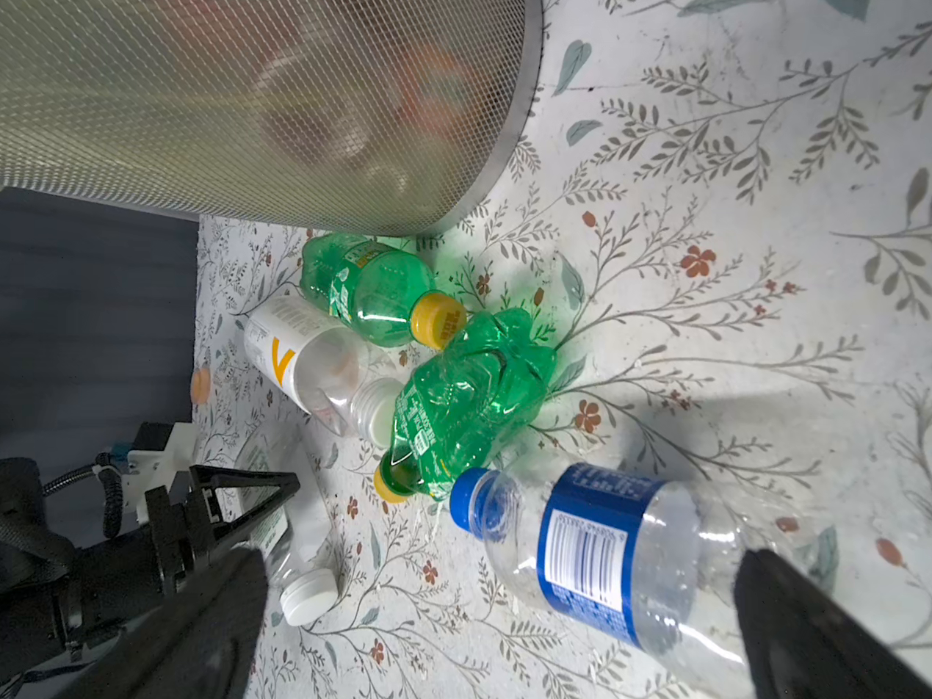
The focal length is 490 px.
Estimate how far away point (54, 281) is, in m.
0.70
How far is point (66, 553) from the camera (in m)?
0.33
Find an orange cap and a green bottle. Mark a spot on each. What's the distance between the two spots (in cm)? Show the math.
Orange cap: pixel (436, 318), depth ≈ 28.2 cm
Green bottle: pixel (363, 278), depth ≈ 31.0 cm
Difference across the image ≈ 5.4 cm
Depth difference = 31.0 - 28.2 = 2.8 cm
Total distance = √(difference across the image² + depth difference²) = √(5.4² + 2.8²) = 6.1 cm
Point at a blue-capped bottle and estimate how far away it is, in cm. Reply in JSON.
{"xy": [612, 548], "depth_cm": 17.3}
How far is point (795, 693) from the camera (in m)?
0.08
